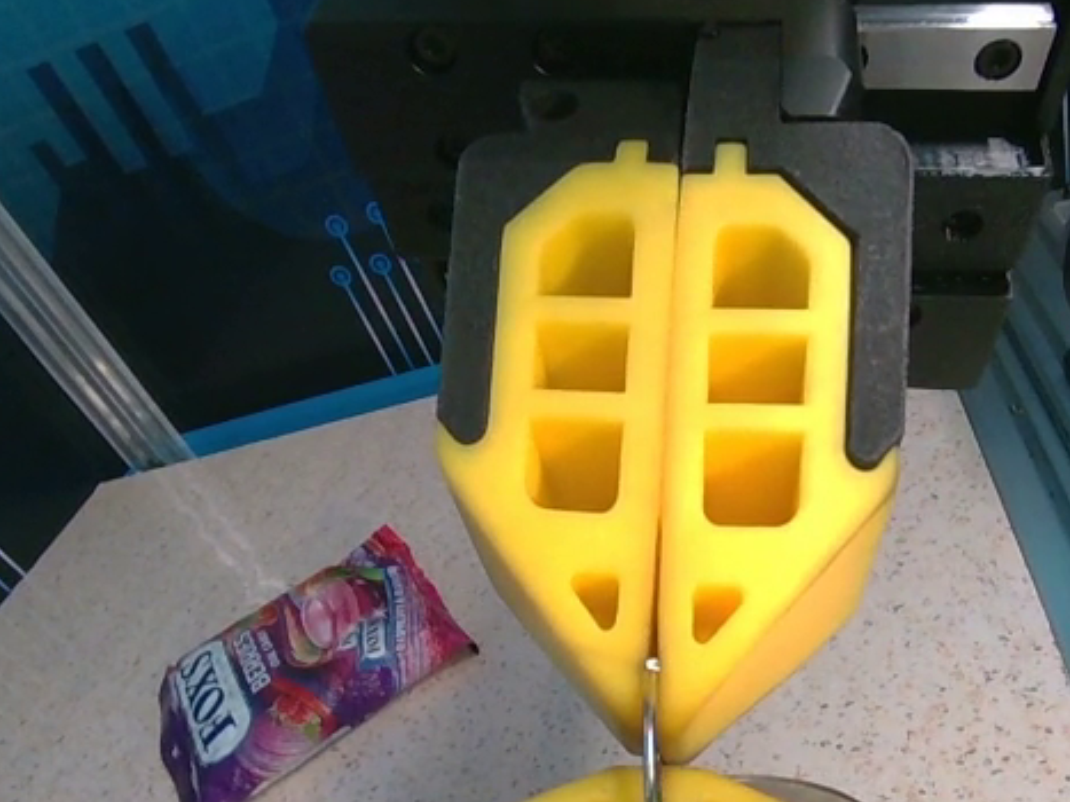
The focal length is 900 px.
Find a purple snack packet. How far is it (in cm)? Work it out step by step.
Pixel: (305, 667)
Edges: (168, 770), (428, 582)
Size in the image = sqrt((428 - 168)^2 + (770 - 582)^2) = 321 px
Real size: about 16.3 cm
Depth = focal length * real size / size in the image = 900 * 16.3 / 321 = 45.7 cm
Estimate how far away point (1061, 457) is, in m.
0.44
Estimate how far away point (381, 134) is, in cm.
12.5
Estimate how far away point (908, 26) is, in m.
0.12
